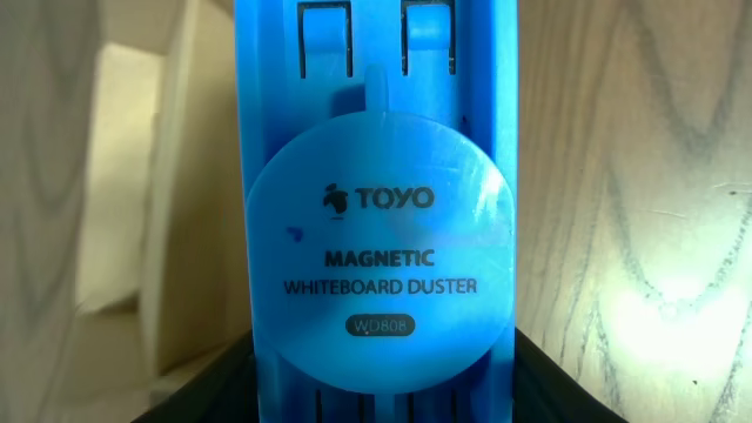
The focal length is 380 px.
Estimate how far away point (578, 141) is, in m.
0.229
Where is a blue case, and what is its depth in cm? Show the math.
Pixel: (377, 78)
Edge pixels: (246, 211), (516, 211)
Apparent span = 516 - 246 = 270 px
Physical span: about 4.9 cm
Distance from the camera = focal length * physical span / apparent span = 380 * 4.9 / 270 = 6.9 cm
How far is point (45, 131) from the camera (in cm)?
33.4
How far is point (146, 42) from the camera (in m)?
0.312
